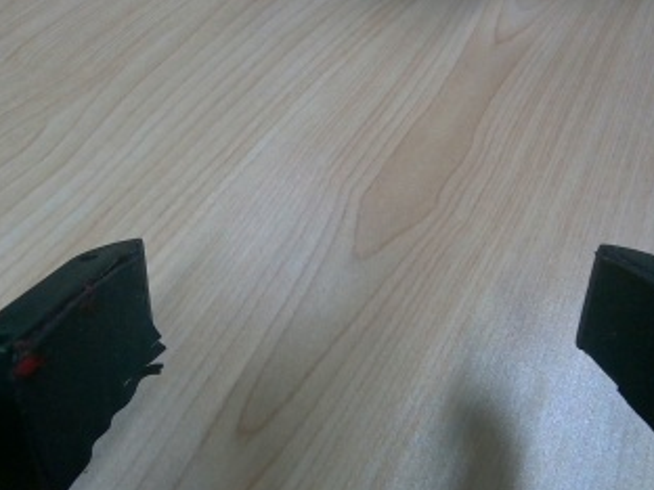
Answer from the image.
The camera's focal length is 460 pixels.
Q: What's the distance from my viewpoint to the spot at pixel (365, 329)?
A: ~126 mm
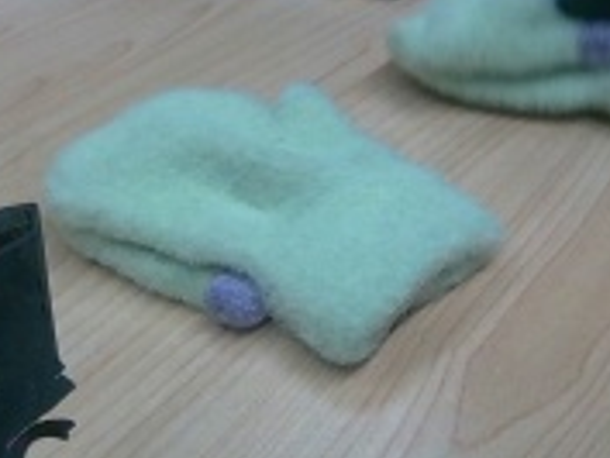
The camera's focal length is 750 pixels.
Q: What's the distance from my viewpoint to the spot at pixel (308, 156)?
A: ~208 mm
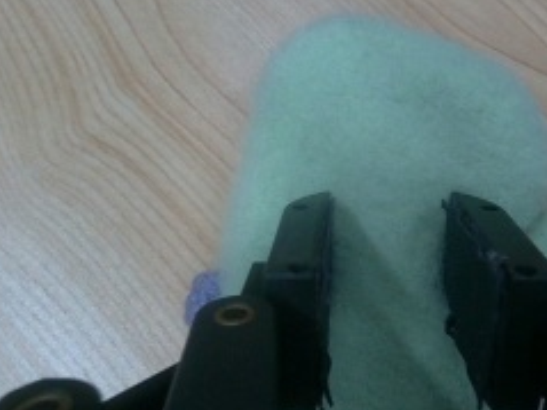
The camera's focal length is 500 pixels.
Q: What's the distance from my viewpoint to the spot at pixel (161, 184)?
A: ~129 mm
